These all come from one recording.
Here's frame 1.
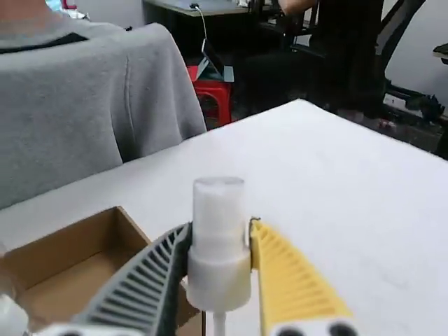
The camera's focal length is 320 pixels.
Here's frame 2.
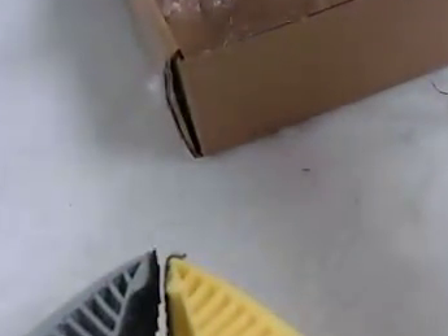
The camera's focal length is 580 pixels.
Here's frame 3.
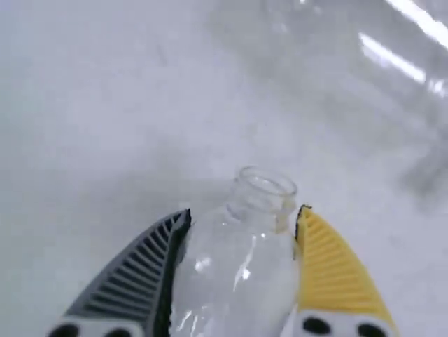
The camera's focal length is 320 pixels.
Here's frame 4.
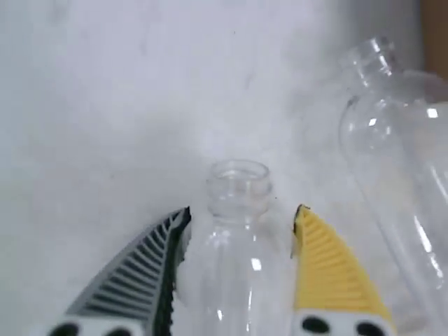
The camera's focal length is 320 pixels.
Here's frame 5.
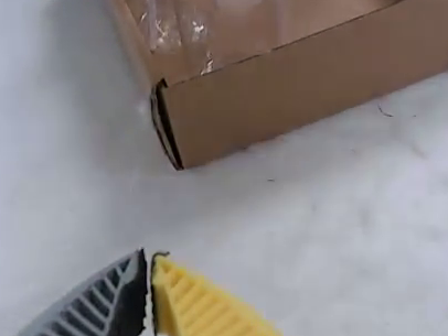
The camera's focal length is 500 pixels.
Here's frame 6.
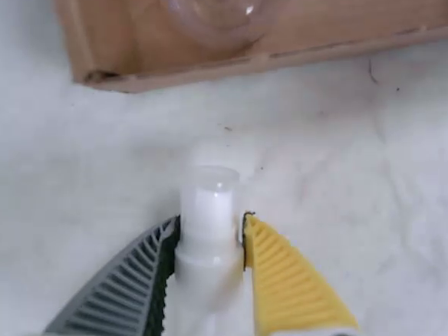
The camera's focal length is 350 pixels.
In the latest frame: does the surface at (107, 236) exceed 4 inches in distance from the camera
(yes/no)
Yes

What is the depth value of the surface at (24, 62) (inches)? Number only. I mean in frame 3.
4.8

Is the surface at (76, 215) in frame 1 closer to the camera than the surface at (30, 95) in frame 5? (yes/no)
No

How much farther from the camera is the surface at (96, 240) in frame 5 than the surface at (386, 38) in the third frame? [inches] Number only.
2.9

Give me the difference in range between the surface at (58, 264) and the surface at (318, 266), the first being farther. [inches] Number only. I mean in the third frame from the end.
2.1

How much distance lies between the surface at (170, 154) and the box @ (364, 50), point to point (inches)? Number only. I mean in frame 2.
3.0

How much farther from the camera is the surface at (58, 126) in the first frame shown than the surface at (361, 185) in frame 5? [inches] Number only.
7.6

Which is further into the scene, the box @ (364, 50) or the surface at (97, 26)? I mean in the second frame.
surface at (97, 26)

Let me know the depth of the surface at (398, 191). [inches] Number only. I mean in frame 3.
5.9

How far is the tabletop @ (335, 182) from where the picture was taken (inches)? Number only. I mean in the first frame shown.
19.1

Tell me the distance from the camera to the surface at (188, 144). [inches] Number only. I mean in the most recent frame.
5.5

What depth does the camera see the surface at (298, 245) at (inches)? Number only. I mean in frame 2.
7.4

